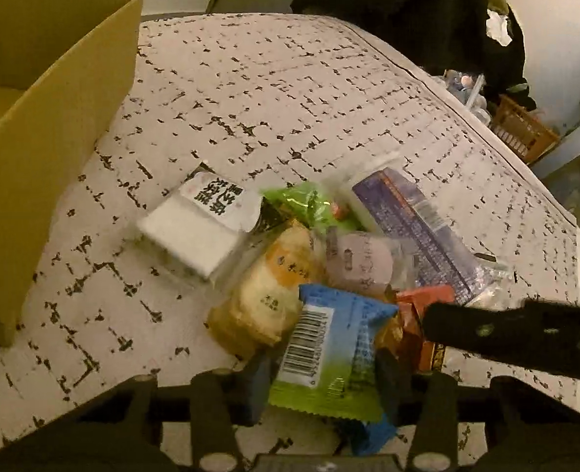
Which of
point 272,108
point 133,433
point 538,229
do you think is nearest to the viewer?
point 133,433

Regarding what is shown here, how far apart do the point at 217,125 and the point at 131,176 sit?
0.09 m

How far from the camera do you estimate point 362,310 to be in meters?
0.15

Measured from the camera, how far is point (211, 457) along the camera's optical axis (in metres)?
0.06

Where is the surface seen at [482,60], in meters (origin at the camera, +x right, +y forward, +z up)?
(0.408, 0.652, 0.397)

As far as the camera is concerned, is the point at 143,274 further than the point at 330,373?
Yes

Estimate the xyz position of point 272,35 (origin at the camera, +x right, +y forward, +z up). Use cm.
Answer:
(-2.9, 43.7, 27.0)

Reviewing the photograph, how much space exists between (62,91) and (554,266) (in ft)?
1.59

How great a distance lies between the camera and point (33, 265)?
0.503 ft

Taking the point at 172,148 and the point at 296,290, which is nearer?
the point at 296,290

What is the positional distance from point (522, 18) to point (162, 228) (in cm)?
111.3

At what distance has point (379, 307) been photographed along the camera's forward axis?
15.3 centimetres

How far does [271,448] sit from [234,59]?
376 millimetres

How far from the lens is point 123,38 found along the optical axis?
0.18 metres

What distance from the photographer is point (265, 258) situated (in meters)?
0.19

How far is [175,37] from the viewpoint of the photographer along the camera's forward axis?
0.35m

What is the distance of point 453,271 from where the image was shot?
0.670 ft

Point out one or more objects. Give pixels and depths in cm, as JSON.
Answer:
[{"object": "yellow biscuit pack", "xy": [261, 300], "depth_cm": 17.4}, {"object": "white packet", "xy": [197, 232], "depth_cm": 19.3}, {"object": "empty cardboard box", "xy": [50, 104], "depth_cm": 12.5}, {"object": "patterned bedcover", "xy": [280, 104], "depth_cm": 33.8}]
